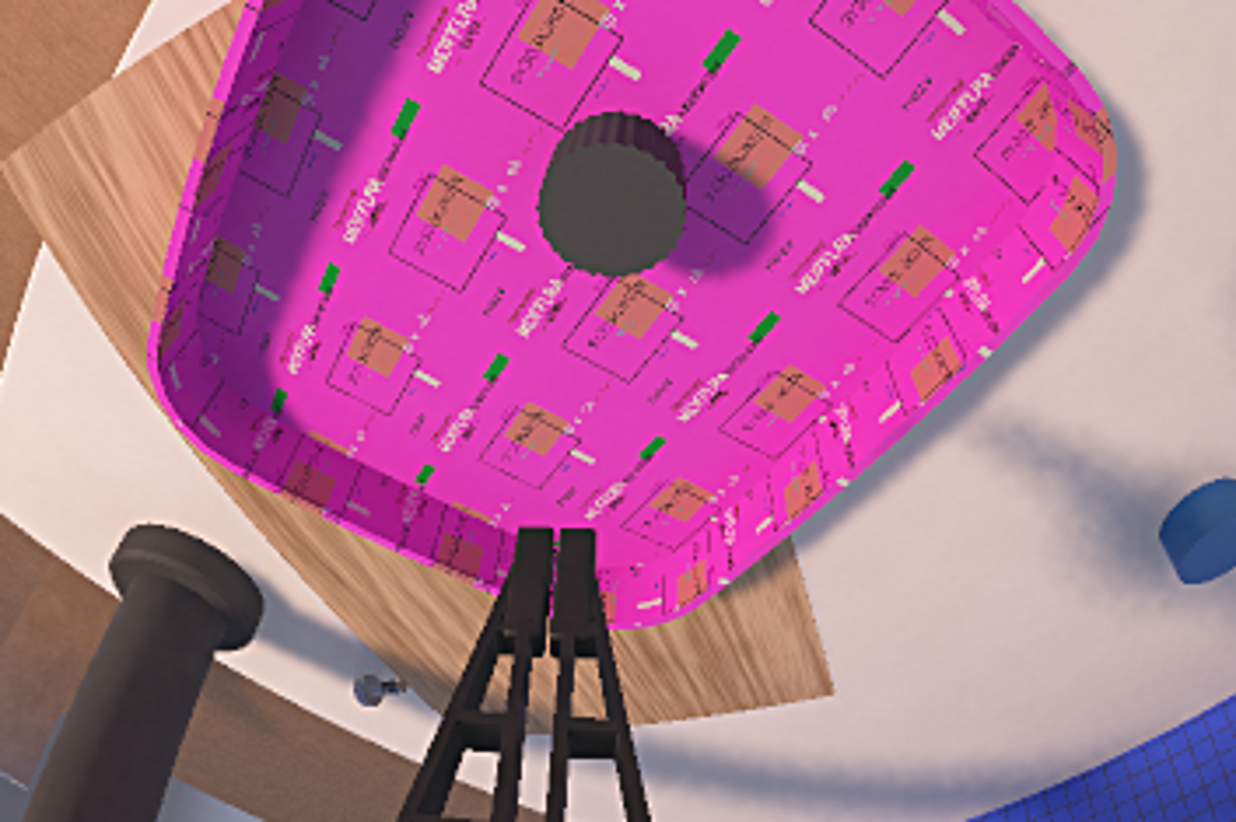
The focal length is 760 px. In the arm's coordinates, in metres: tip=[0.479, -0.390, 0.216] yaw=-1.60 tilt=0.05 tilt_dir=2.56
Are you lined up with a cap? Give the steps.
Cap: at (614, 194)
Spot straight below the gripper: (602, 231)
Error right in the picture ≈ 0.004 m
Error up in the picture ≈ 0.025 m
Picture right, in the arm's axes = (cos(yaw), sin(yaw)) = (cos(-1.60), sin(-1.60)) = (-0.029, -1.000)
Picture up, in the arm's axes = (-sin(yaw), cos(yaw)) = (1.000, -0.029)
Move = error right × picture right + error up × picture up = 0.004 × (-0.029, -1.000) + 0.025 × (1.000, -0.029) = (0.025, -0.005) m
New position = tip + move = (0.479, -0.390) + (0.025, -0.005) = (0.504, -0.395) m
Length of the move = √(0.025² + (-0.005)²) = 0.025 m
Lined up (within 0.02 m)? 0.025 ≥ 0.02, so no
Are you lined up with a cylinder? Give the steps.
Cylinder: at (1209, 529)
Spot straight below the gripper: (602, 231)
Error right in the picture ≈ 0.281 m
Error up in the picture ≈ -0.114 m
Picture right, in the arm's axes = (cos(yaw), sin(yaw)) = (cos(-1.60), sin(-1.60)) = (-0.029, -1.000)
Picture up, in the arm's axes = (-sin(yaw), cos(yaw)) = (1.000, -0.029)
Move = error right × picture right + error up × picture up = 0.281 × (-0.029, -1.000) + (-0.114) × (1.000, -0.029) = (-0.122, -0.278) m
New position = tip + move = (0.479, -0.390) + (-0.122, -0.278) = (0.357, -0.668) m
Length of the move = √((-0.122)² + (-0.278)²) = 0.304 m
Lined up (within 0.02 m)? 0.304 ≥ 0.02, so no
